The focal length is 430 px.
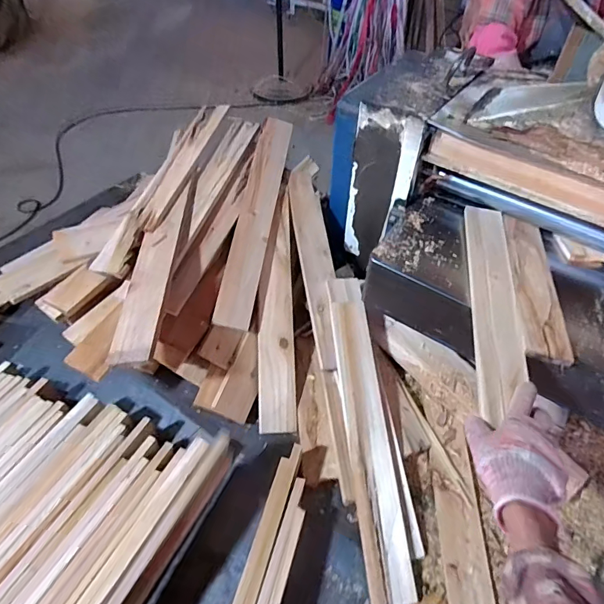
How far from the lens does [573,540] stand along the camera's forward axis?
2.212 feet

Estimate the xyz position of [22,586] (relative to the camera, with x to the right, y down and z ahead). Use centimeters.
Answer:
(-36.3, 36.9, 60.2)

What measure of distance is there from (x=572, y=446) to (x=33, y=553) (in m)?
0.891

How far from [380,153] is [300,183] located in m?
0.217

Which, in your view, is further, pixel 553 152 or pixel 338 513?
pixel 338 513

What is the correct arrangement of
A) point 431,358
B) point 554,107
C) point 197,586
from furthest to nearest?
point 431,358 > point 197,586 > point 554,107

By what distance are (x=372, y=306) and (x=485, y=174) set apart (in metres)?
0.310

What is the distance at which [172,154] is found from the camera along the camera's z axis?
2.958 feet

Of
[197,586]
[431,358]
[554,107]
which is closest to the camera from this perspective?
[554,107]

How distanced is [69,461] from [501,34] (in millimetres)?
1282

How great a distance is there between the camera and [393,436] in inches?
29.01

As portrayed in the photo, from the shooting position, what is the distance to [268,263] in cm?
85.5

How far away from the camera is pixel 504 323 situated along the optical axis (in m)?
0.621

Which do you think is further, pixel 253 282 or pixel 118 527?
pixel 253 282

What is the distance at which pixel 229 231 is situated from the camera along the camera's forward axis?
33.82 inches

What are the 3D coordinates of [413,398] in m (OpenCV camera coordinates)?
(0.224, 0.189, 0.841)

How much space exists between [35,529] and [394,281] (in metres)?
0.653

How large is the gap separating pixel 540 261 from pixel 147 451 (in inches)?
28.62

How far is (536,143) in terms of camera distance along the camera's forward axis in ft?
2.085

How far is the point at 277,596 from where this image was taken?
58.6cm

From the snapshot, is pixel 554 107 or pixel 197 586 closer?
pixel 554 107

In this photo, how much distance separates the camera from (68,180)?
2254 millimetres

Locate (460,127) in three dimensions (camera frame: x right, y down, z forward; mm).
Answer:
(265, -293, 679)
